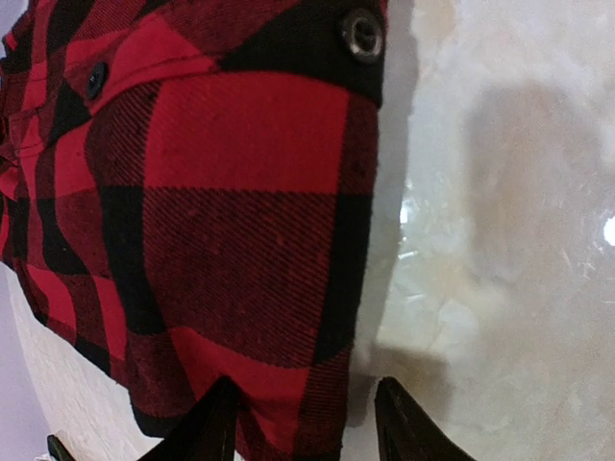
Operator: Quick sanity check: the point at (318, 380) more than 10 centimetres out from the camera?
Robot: No.
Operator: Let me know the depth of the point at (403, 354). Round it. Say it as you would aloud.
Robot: Nine centimetres.
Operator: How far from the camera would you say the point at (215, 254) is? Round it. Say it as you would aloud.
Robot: Six centimetres.
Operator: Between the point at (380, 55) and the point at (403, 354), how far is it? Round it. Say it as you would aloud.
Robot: Eight centimetres.
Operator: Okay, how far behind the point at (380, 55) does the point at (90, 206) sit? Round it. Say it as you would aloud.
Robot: Three centimetres.
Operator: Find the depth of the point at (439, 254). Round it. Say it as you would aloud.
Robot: Nine centimetres.
